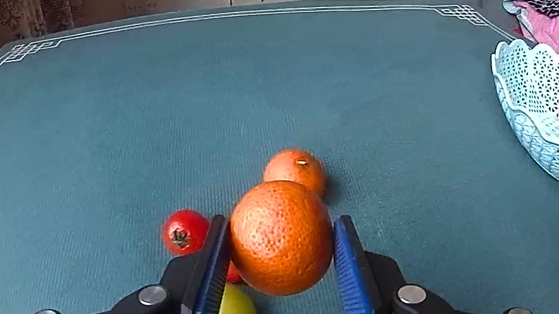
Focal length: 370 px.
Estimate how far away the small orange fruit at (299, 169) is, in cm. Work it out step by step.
Physical size ≈ 3.7 cm
Opposite edges: (269, 161), (325, 177)
Apparent size = √((325 − 269)² + (177 − 161)²) = 58 px
Distance = focal length × physical size ÷ apparent size = 370 × 3.7 ÷ 58 = 23.6 cm
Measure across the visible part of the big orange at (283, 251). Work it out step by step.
Physical size ≈ 3.7 cm
Opposite edges: (273, 181), (289, 294)
Apparent size = √((289 − 273)² + (294 − 181)²) = 114 px
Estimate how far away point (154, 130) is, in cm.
28.7
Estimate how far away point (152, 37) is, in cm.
41.9
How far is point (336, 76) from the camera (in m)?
0.361
